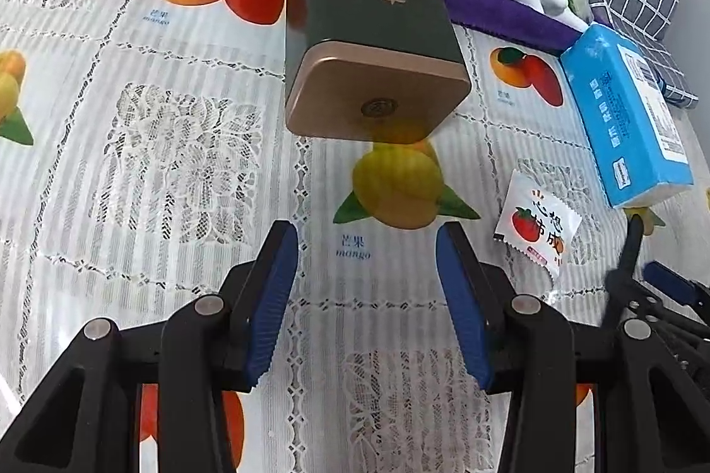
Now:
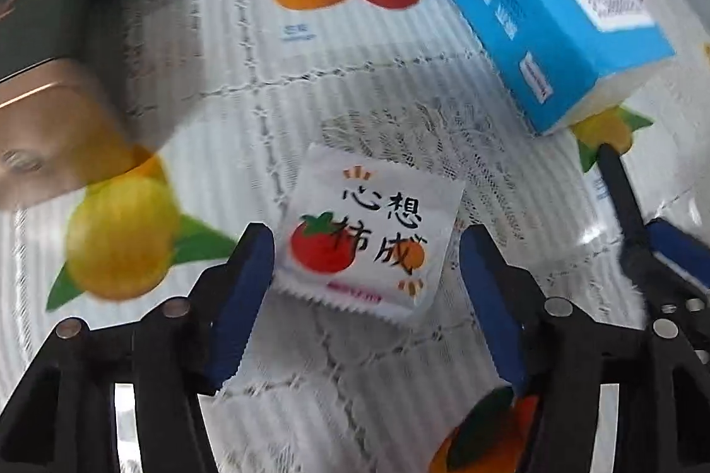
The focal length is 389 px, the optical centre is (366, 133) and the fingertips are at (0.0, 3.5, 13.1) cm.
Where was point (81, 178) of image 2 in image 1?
[370, 134]
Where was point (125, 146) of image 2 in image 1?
[429, 129]
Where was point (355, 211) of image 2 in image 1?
[538, 213]
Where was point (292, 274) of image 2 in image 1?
[512, 235]
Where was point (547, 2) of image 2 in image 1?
[643, 133]
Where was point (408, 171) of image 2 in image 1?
[556, 202]
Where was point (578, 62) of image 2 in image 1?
[649, 171]
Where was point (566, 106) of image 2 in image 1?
[634, 194]
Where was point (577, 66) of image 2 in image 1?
[648, 173]
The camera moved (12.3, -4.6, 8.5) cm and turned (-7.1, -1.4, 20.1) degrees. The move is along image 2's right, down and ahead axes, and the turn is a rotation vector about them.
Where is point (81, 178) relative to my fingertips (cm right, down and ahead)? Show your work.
In image 1: (370, 134)
Lens distortion: too large to triangulate
Depth ~ 12.4 cm
Right of the camera ~ -11.4 cm
Down from the camera ~ 1.8 cm
From the fingertips = (right, down, depth) - fingertips = (-11.4, 1.8, 12.4) - (0.0, 3.5, 13.1) = (-11.4, -1.7, -0.7) cm
Between the fingers? no
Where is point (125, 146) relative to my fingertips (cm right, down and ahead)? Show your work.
In image 1: (429, 129)
Lens distortion: too large to triangulate
Depth ~ 12.6 cm
Right of the camera ~ -9.1 cm
Down from the camera ~ 0.5 cm
From the fingertips = (right, down, depth) - fingertips = (-9.1, 0.5, 12.6) - (0.0, 3.5, 13.1) = (-9.1, -3.0, -0.5) cm
Between the fingers? no
